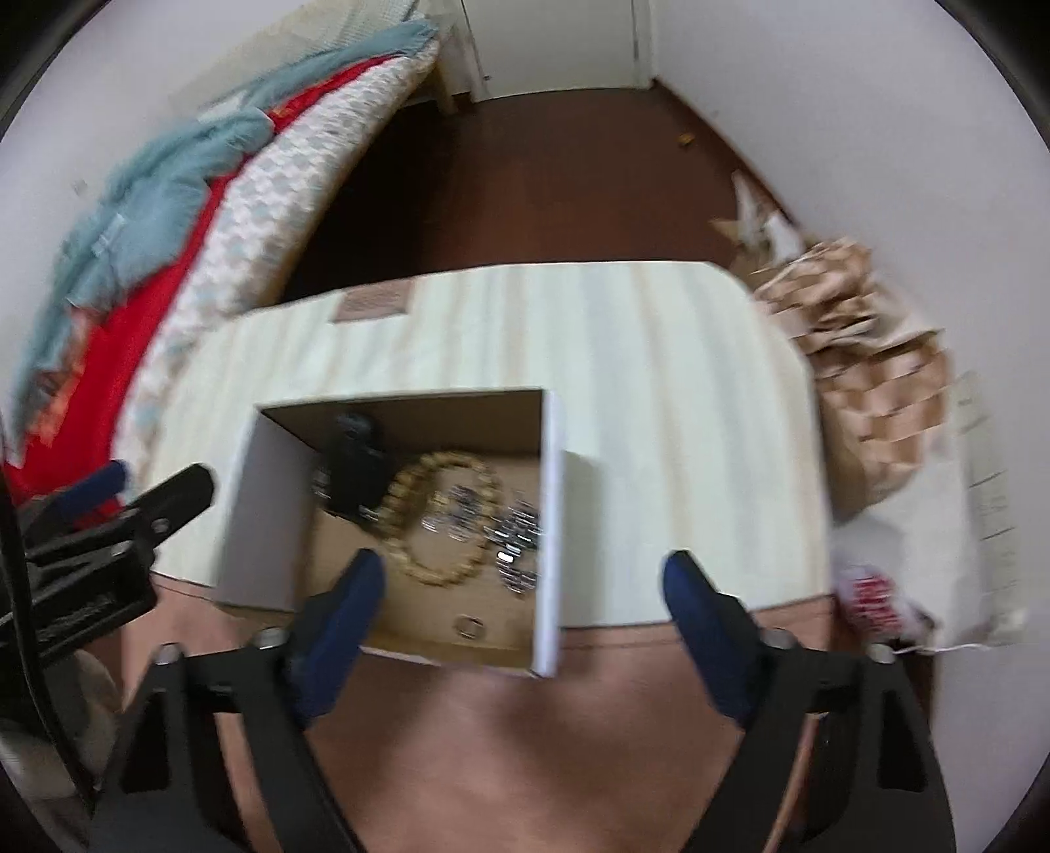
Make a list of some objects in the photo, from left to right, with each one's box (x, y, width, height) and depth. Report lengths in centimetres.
- white cardboard box: [213, 389, 351, 287], 21.0 cm
- black wristwatch: [312, 411, 82, 114], 19.0 cm
- beaded bracelet: [377, 451, 122, 135], 23.7 cm
- silver chain jewelry: [421, 485, 63, 57], 23.2 cm
- small ring: [453, 615, 32, 25], 20.6 cm
- silver chain jewelry: [485, 498, 56, 97], 21.9 cm

